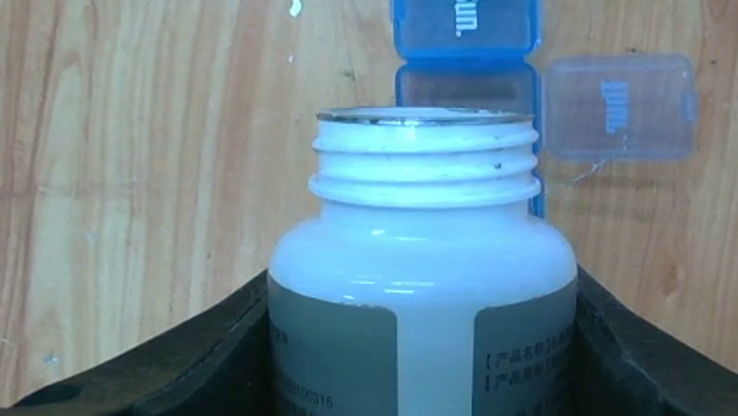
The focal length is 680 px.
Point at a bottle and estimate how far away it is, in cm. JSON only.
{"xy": [422, 298], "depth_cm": 8.8}
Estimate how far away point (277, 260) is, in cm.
10.1
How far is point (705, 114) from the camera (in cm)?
20.8
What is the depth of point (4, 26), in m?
0.195
